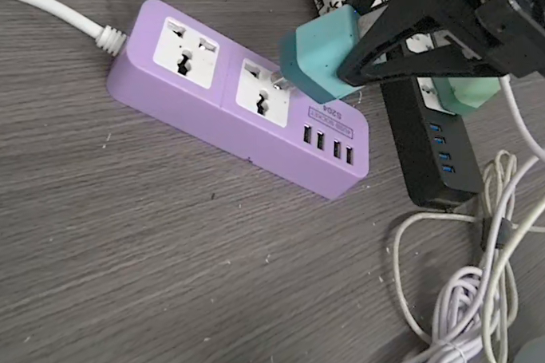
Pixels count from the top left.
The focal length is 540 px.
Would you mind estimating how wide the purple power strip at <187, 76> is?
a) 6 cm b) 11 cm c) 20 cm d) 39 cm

a)

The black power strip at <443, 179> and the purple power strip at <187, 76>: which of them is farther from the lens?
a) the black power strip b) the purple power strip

a)

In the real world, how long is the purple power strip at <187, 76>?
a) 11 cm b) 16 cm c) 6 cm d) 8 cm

b)

